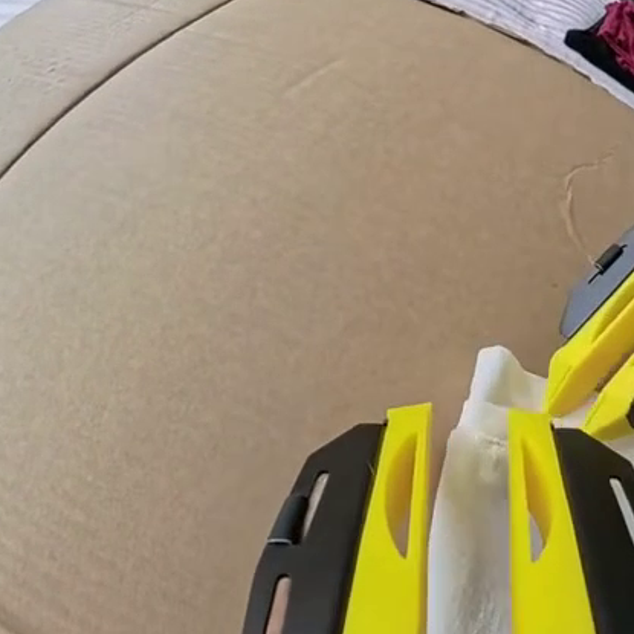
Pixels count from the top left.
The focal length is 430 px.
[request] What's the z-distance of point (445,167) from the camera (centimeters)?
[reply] Depth: 42.1 cm.
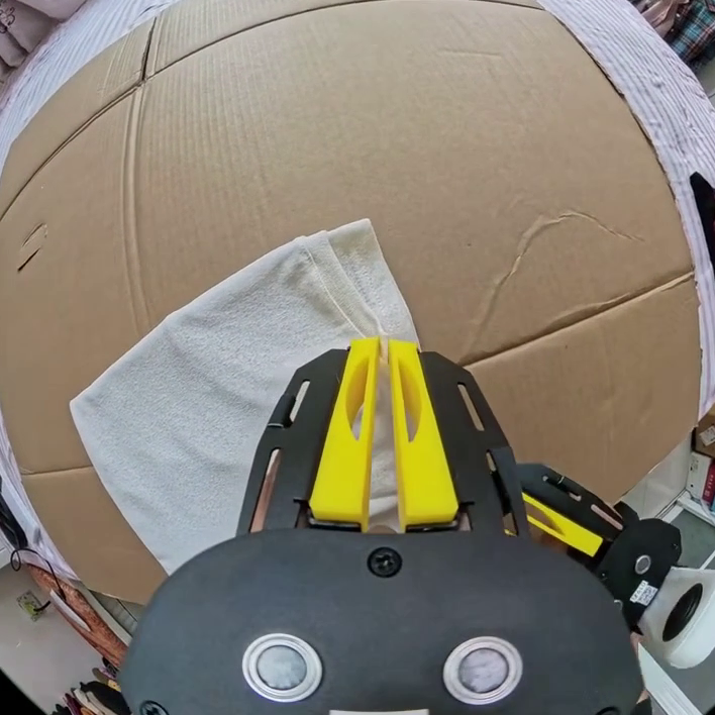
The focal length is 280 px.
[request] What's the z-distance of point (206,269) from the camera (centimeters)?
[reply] Depth: 27.7 cm.
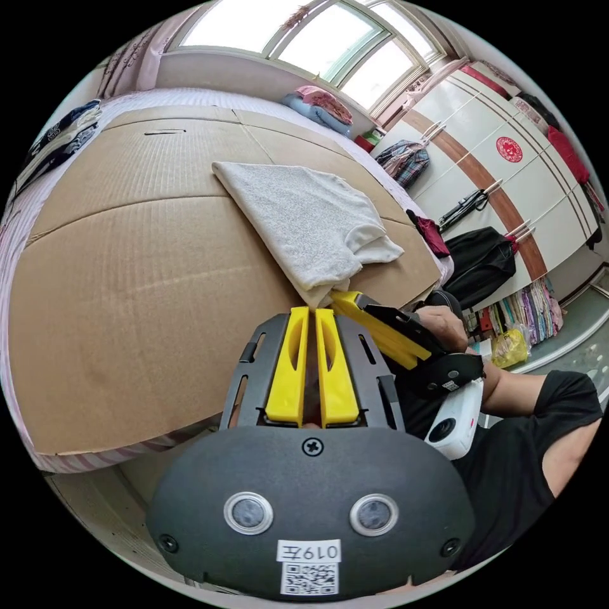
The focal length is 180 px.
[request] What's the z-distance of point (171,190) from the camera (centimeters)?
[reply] Depth: 25.5 cm.
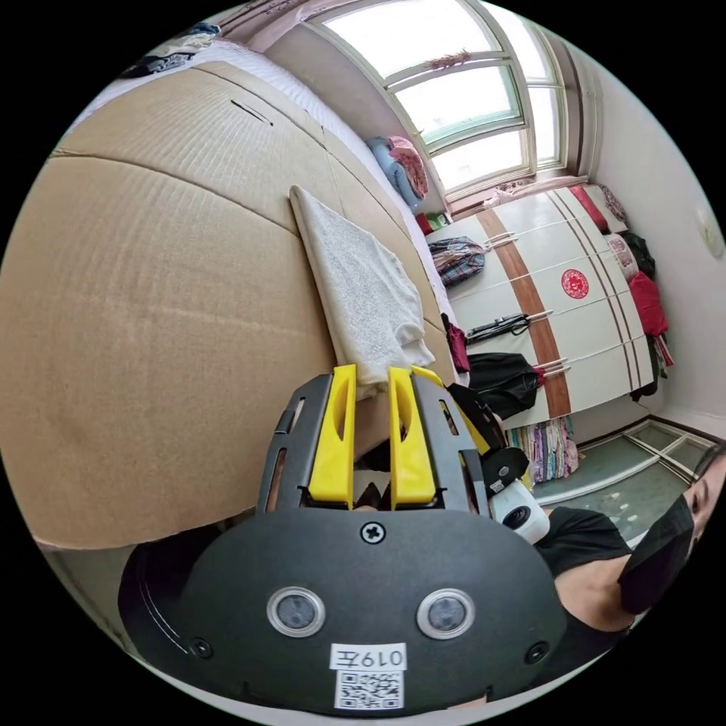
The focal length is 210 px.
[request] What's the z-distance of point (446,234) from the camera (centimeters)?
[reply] Depth: 320.1 cm.
